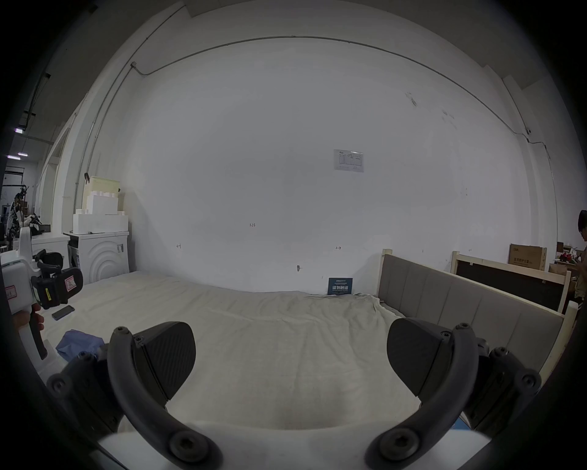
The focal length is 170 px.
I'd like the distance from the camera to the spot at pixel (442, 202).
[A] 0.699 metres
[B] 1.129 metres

B

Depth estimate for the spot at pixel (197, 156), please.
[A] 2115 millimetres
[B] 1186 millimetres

B

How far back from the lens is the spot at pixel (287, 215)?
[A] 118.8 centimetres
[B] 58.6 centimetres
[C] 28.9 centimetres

A

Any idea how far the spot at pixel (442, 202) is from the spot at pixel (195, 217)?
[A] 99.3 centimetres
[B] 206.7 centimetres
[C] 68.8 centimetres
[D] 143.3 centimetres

B

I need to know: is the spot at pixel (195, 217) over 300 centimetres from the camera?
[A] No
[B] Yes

A

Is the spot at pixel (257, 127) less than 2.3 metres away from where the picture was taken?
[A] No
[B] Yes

B

